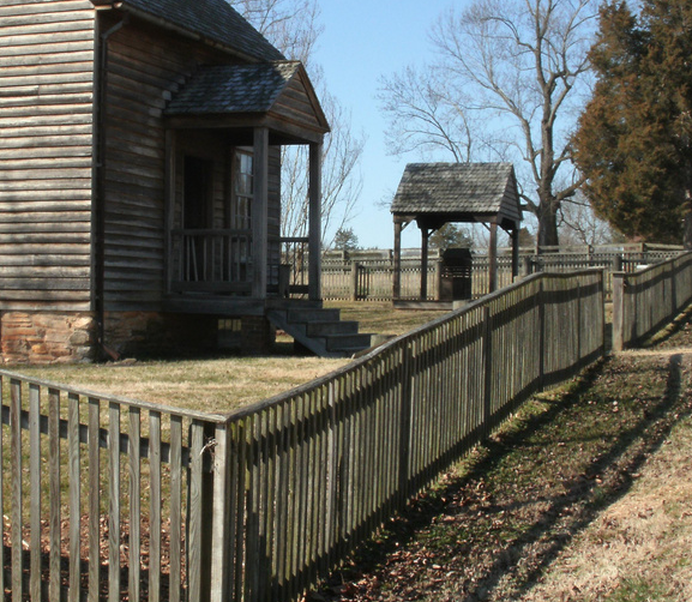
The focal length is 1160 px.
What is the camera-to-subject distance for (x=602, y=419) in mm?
11699

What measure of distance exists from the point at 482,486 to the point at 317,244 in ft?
36.5

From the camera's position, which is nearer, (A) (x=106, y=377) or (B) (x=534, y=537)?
(B) (x=534, y=537)

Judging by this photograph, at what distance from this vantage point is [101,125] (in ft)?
54.6

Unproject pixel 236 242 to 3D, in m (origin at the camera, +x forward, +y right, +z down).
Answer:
(20.43, -1.94, -1.03)

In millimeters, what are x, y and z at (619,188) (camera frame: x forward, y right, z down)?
(40387, 9393, -3884)

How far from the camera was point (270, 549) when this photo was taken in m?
6.33

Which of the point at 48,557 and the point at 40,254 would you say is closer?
the point at 48,557

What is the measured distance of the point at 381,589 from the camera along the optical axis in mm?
7070

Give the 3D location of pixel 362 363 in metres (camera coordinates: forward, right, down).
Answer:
(7.66, 0.11, 0.41)

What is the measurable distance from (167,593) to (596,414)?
655 centimetres

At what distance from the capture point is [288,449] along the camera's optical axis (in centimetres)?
651

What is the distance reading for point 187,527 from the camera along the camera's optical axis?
20.3 ft

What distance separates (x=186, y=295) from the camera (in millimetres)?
18561

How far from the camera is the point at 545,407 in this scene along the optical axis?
12.4m

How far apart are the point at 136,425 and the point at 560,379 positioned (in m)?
8.76

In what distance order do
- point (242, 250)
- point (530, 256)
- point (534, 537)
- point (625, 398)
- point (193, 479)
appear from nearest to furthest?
point (193, 479) < point (534, 537) < point (625, 398) < point (242, 250) < point (530, 256)

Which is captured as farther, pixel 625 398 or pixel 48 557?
pixel 625 398

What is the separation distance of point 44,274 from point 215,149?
489cm

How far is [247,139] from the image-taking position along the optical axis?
2114 centimetres

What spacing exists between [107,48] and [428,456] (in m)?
9.94

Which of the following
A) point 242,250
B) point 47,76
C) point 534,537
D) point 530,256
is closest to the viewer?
point 534,537

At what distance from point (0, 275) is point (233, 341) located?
206 inches
